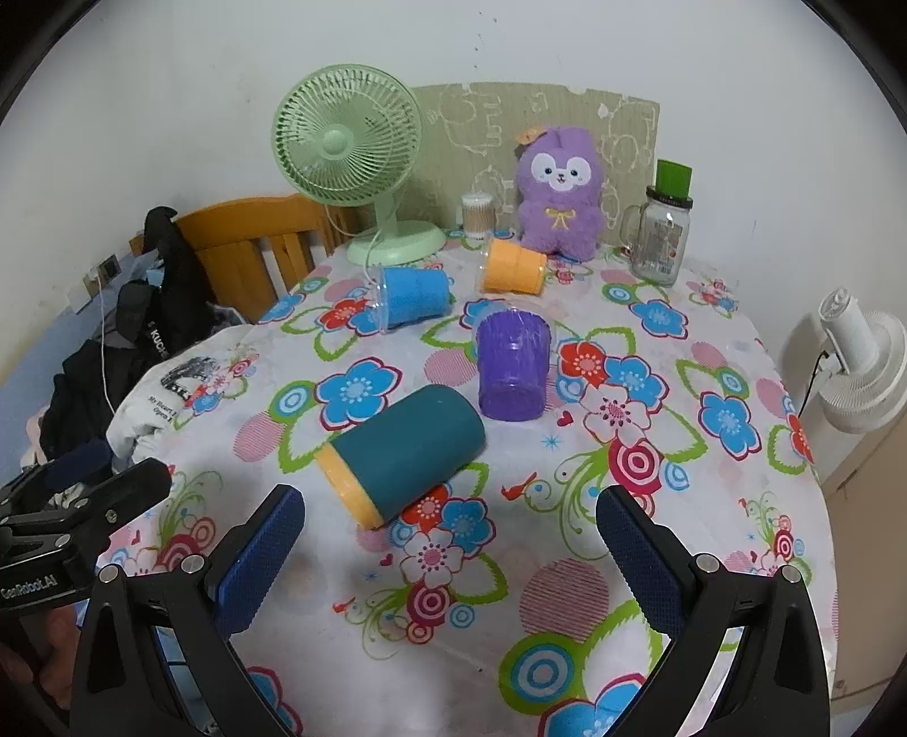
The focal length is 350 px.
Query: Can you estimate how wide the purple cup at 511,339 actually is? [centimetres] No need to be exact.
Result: 6
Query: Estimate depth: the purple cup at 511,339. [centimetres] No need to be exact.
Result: 27
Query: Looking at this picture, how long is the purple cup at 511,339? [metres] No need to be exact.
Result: 0.09
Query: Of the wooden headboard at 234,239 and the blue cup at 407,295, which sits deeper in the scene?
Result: wooden headboard
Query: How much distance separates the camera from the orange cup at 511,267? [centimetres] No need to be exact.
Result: 39
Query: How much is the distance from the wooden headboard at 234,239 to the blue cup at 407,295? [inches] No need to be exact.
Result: 26
